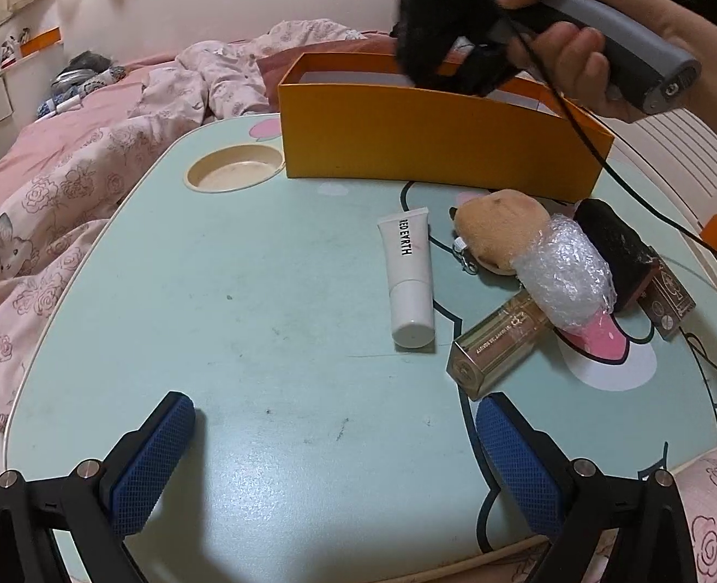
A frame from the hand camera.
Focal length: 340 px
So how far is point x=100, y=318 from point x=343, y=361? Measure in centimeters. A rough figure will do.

roughly 12 centimeters

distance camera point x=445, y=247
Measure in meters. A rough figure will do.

Roughly 0.17 meters from the viewpoint.

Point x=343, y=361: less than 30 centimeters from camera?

yep

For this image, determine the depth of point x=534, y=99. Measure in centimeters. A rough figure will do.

Looks like 26 centimeters.

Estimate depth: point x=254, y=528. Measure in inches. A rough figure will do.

That's 3 inches.

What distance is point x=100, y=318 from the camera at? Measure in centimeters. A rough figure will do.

13 centimeters or so.

